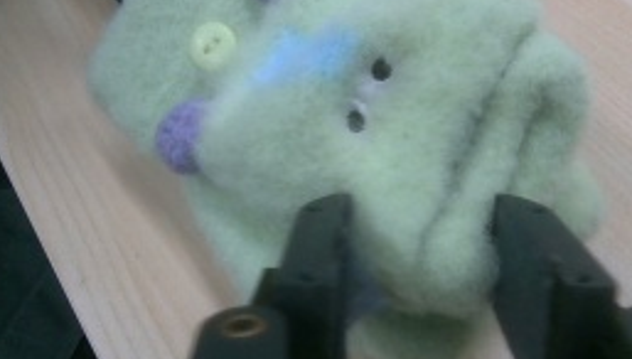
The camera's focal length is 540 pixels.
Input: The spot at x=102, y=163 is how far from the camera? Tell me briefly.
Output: Roughly 17.2 cm.
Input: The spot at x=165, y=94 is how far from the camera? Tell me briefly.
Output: Roughly 13.5 cm.
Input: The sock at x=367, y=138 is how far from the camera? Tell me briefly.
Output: Roughly 9.3 cm.
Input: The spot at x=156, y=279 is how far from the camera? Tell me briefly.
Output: Roughly 14.9 cm.
